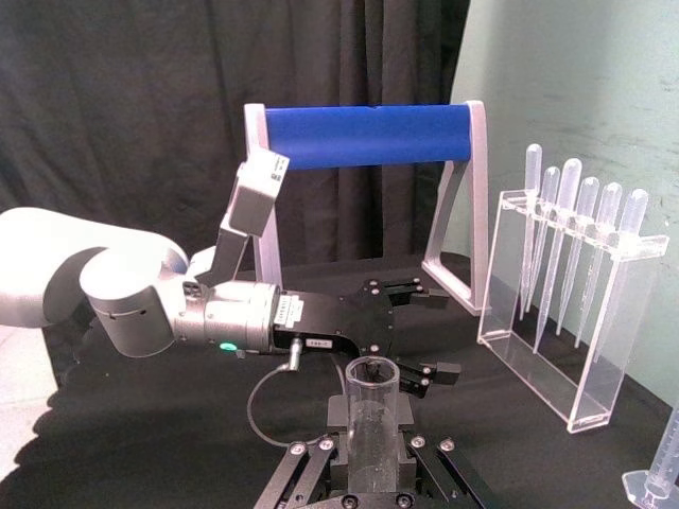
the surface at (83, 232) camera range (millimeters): 355
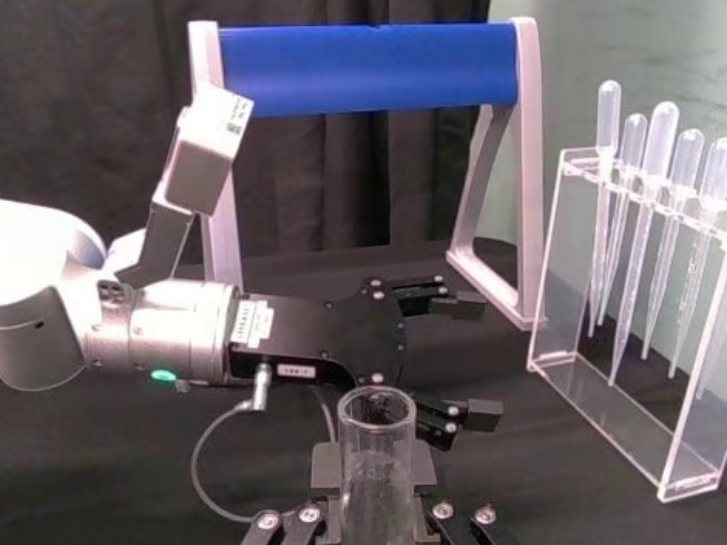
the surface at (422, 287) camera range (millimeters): 381
